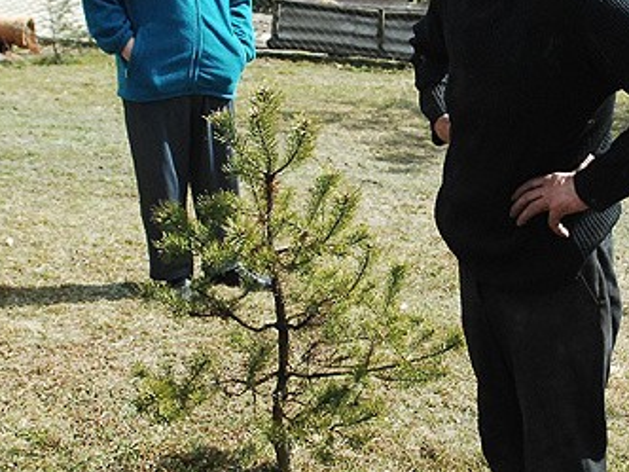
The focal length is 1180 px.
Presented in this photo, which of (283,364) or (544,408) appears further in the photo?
(283,364)

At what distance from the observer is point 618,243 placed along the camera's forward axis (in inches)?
271

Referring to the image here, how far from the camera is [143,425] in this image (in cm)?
401

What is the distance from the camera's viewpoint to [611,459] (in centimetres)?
398

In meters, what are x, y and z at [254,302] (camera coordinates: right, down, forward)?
(-0.25, 0.27, 4.92)

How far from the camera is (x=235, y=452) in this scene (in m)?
3.83

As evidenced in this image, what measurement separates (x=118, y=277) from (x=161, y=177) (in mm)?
830

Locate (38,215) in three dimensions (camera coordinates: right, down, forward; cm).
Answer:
(-153, -12, 655)

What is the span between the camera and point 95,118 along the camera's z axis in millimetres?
9850

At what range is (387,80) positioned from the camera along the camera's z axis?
12610 mm

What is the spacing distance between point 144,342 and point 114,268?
3.34ft

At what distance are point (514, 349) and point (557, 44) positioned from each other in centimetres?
70

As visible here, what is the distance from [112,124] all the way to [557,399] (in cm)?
740

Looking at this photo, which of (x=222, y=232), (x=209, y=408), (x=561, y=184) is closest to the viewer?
(x=561, y=184)

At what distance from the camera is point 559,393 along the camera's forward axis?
2653 mm

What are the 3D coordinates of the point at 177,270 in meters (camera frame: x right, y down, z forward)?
(-0.58, 0.14, 5.01)

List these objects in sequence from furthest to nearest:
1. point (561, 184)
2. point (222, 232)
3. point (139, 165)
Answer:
1. point (139, 165)
2. point (222, 232)
3. point (561, 184)

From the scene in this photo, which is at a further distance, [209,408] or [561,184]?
[209,408]

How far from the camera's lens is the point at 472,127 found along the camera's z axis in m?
2.68

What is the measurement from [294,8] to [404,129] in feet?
14.7

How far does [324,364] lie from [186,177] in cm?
177

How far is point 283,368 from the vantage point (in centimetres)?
346

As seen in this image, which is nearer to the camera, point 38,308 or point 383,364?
point 383,364
